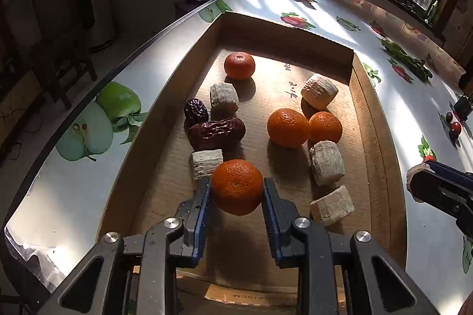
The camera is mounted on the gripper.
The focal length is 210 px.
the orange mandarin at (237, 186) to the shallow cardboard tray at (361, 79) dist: 0.22 metres
